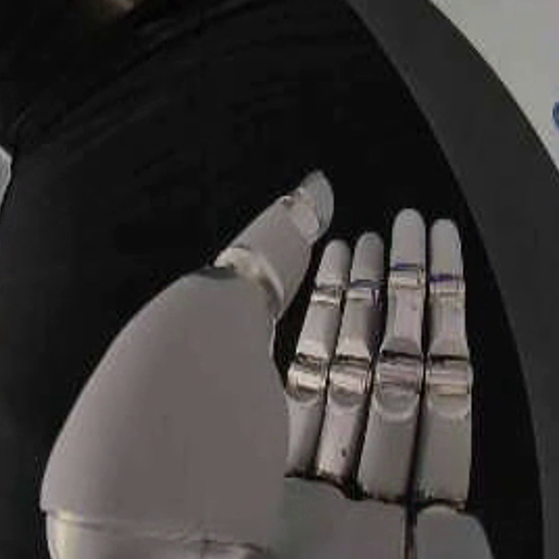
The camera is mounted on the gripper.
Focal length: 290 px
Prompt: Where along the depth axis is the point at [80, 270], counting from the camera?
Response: 81.5 cm

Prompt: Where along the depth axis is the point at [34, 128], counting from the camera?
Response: 118.5 cm

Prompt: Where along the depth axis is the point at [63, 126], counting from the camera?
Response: 112.7 cm

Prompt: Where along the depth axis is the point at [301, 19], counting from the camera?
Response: 96.0 cm

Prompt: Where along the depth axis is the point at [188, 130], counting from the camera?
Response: 88.7 cm

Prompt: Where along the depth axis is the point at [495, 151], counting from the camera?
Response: 25.3 cm

